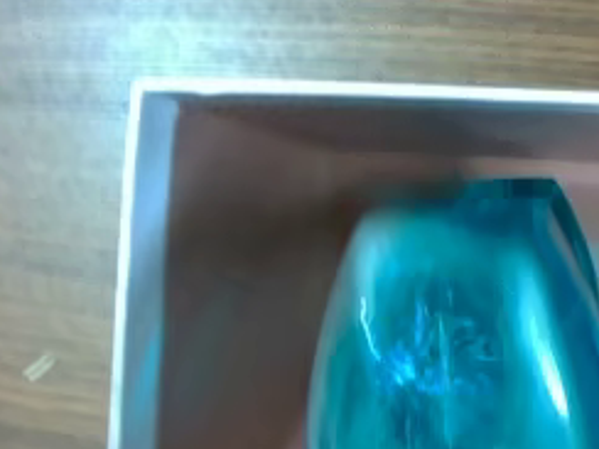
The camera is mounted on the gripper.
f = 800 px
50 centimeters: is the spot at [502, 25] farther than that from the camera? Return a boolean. False
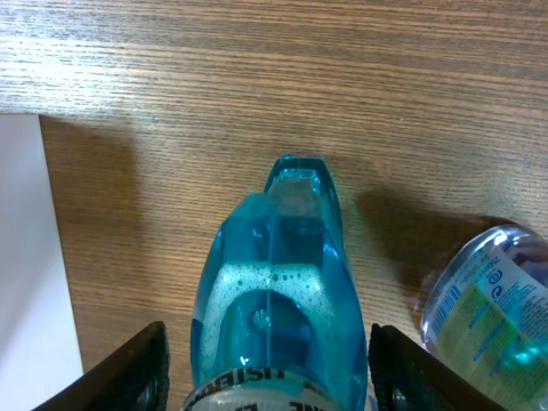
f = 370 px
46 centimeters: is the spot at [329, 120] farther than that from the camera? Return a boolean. False
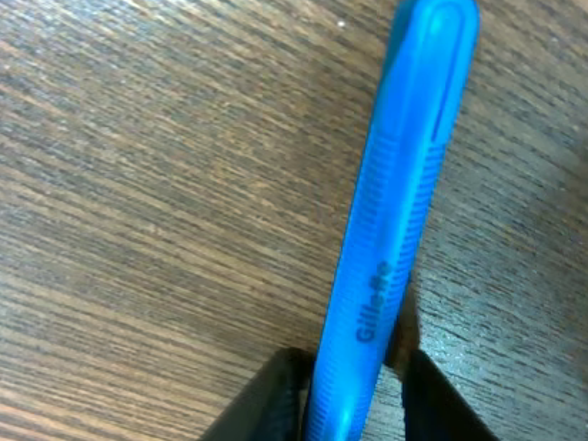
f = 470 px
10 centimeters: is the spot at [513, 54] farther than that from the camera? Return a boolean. False
